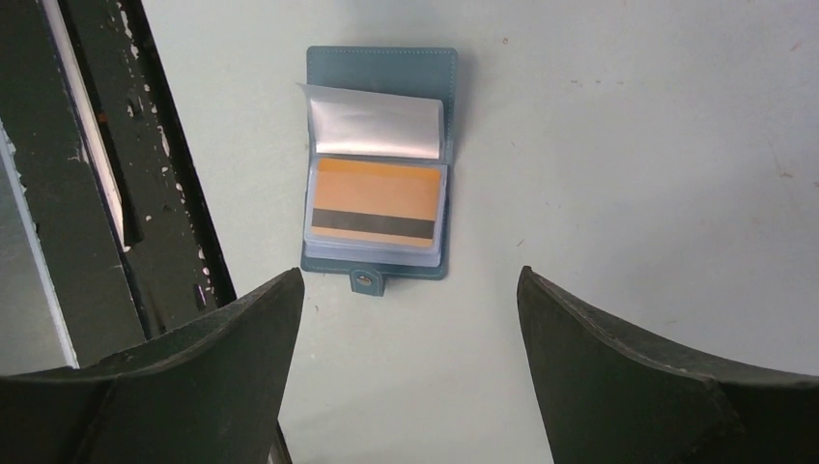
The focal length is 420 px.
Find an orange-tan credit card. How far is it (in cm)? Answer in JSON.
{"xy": [377, 198], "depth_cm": 29.0}
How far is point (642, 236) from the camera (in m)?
0.288
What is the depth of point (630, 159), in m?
0.289
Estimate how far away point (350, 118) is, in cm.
29.0
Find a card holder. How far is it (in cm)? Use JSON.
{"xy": [380, 91], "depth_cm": 28.3}
